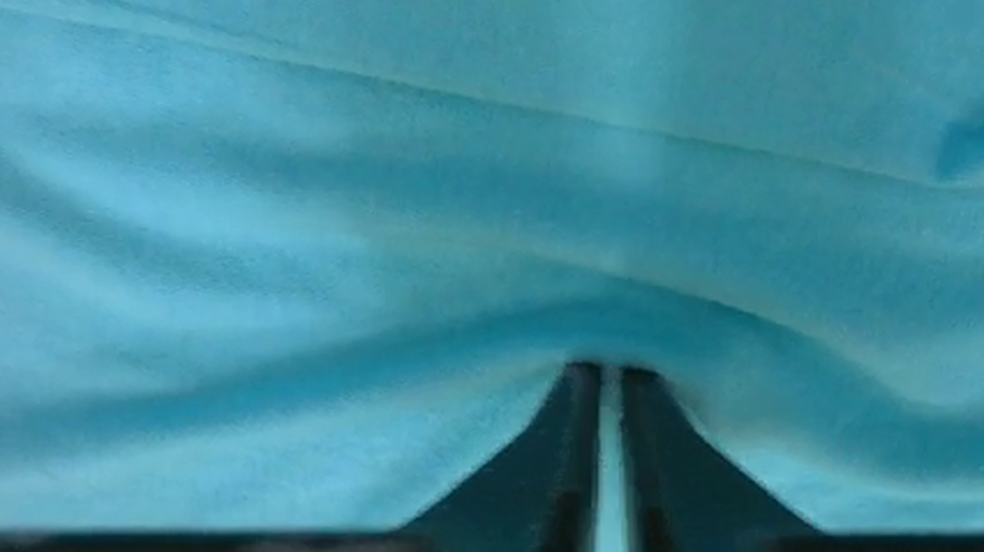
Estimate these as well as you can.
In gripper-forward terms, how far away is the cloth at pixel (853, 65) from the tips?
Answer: 12 mm
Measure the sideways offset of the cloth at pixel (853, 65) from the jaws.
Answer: right by 32 mm
